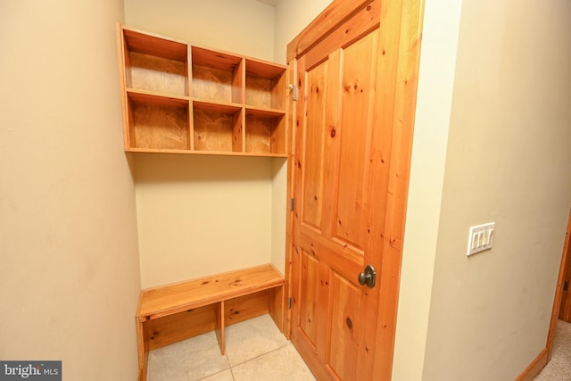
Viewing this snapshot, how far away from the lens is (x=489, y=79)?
77 centimetres

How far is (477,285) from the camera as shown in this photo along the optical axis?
922 millimetres

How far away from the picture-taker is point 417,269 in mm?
805

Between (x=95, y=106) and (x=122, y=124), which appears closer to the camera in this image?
(x=95, y=106)

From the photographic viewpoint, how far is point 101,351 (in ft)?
2.51

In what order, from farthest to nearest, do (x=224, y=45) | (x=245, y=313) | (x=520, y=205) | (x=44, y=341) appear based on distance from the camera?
(x=245, y=313)
(x=224, y=45)
(x=520, y=205)
(x=44, y=341)

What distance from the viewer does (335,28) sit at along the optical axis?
114cm

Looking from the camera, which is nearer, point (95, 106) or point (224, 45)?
point (95, 106)

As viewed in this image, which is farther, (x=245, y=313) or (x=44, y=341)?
(x=245, y=313)

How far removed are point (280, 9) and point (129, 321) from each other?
2317 millimetres

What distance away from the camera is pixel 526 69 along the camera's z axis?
0.87 m

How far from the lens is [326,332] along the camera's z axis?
133cm

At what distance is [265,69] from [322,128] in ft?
2.32

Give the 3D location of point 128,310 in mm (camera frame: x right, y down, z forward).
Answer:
(-838, 636, 1155)

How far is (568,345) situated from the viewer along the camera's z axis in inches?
67.7

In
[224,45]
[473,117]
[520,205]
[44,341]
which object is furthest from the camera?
[224,45]

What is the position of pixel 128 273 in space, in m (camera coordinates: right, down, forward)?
(-0.87, 0.46, 1.20)

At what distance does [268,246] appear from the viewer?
204cm

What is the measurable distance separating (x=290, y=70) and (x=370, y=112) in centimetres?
85

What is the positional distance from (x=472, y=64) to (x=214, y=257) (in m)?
1.90

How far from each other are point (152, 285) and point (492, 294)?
2062 millimetres

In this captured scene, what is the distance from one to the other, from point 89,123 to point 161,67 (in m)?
0.94

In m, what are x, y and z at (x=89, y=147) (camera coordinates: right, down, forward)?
(-0.67, -0.15, 0.75)
